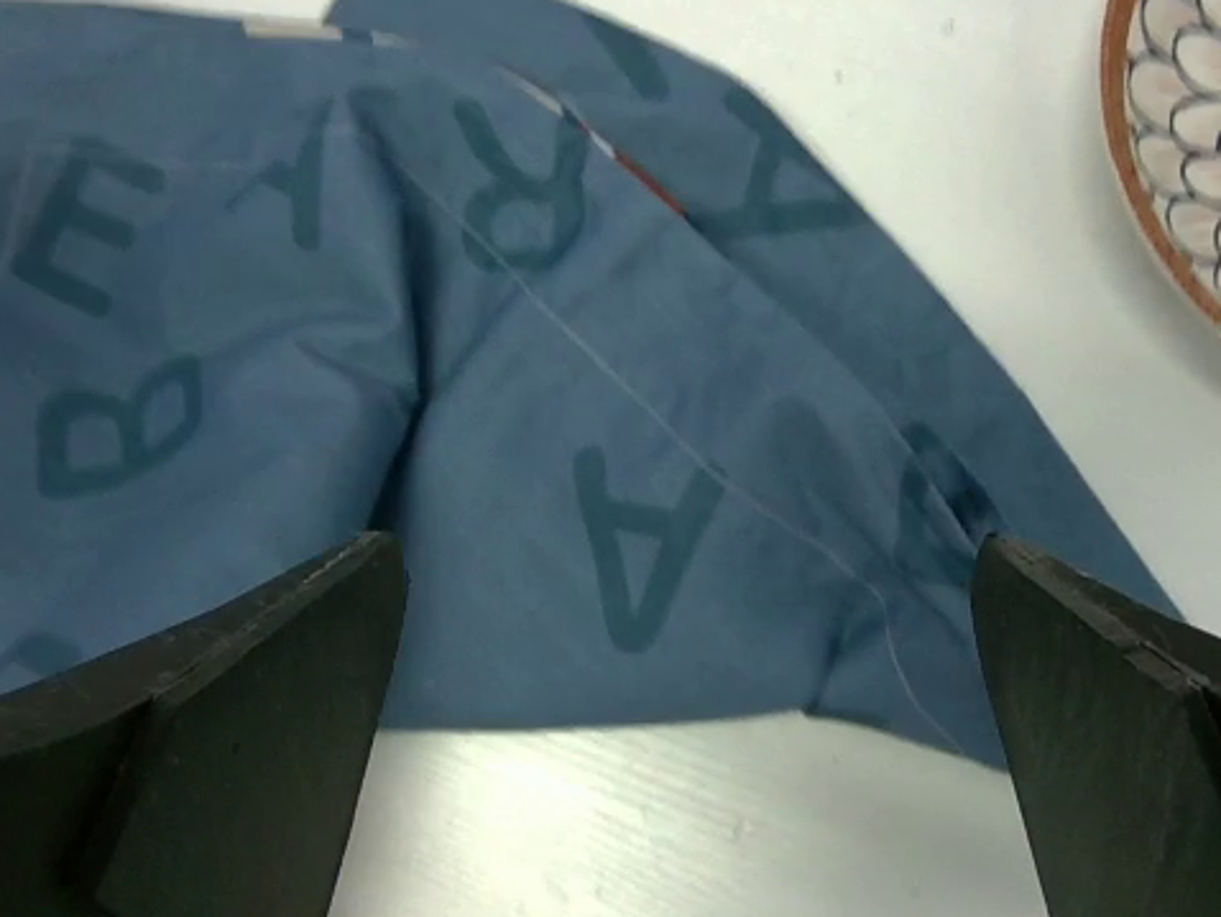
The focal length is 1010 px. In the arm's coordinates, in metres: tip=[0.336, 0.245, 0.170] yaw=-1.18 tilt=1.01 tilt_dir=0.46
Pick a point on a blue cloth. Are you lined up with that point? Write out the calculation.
Blue cloth: pixel (238, 295)
Going straight down, the gripper lands at: (743, 559)
Gap right in the image ~ -0.171 m
Gap up in the image ~ 0.090 m
Image right, in the arm's axes = (cos(yaw), sin(yaw)) = (cos(-1.18), sin(-1.18)) = (0.381, -0.925)
Image up, in the arm's axes = (-sin(yaw), cos(yaw)) = (0.925, 0.381)
Move = gap right * image right + gap up * image up = -0.171 * (0.381, -0.925) + 0.090 * (0.925, 0.381) = (0.018, 0.192) m
Target = tip + move = (0.336, 0.245) + (0.018, 0.192) = (0.354, 0.437) m
Distance to move = sqrt(0.018**2 + 0.192**2) = 0.193 m
Lined up (within 0.02 m)? 0.193 >= 0.02, so no
